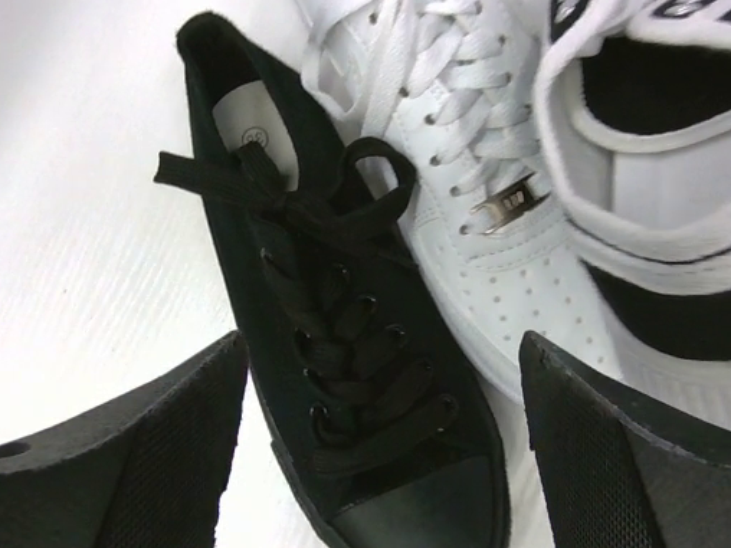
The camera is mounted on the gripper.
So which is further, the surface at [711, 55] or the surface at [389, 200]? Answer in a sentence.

The surface at [389, 200] is more distant.

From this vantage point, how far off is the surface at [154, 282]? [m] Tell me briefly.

Close to 0.283 m.

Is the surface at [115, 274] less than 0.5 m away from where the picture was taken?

Yes.

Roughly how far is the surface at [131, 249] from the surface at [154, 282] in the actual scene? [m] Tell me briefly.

Close to 0.022 m.

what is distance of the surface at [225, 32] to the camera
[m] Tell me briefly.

About 0.223 m.

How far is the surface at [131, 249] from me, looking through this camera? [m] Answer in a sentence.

It's roughly 0.288 m from the lens.

